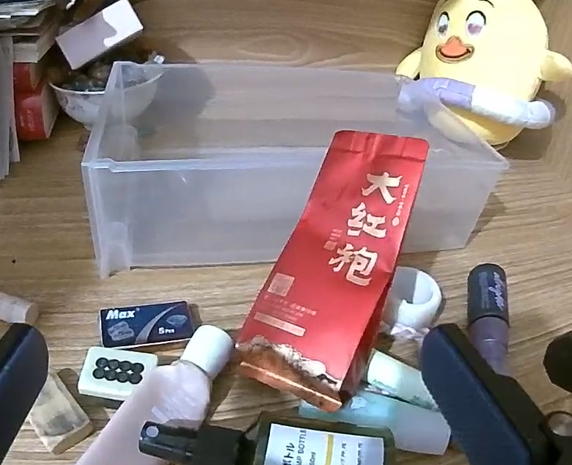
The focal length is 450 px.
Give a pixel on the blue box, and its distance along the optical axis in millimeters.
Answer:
(147, 323), 222 millimeters

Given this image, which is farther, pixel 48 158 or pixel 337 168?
pixel 48 158

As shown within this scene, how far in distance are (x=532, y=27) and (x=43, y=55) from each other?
45.9 cm

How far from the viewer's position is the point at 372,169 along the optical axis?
218mm

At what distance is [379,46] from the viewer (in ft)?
1.623

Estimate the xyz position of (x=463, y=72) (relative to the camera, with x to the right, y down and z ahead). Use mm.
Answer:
(177, -152, 397)

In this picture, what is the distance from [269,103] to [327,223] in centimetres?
18.7

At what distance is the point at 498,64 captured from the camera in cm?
37.8

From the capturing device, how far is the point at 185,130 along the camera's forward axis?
37.1cm

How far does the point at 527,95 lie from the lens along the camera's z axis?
0.386 m

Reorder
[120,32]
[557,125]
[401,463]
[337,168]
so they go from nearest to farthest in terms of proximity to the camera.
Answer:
[401,463]
[337,168]
[120,32]
[557,125]

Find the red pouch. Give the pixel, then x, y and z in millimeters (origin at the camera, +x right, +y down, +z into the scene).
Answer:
(327, 261), at (19, 13, 208)

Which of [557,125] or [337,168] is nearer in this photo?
[337,168]

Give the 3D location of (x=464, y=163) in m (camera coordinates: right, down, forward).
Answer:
(0.111, -0.041, 0.261)

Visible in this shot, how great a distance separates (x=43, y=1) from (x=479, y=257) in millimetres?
380

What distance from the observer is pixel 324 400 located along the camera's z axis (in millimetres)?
181

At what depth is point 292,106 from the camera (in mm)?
379

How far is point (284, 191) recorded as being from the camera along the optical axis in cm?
24.4

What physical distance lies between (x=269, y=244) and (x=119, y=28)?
234 mm
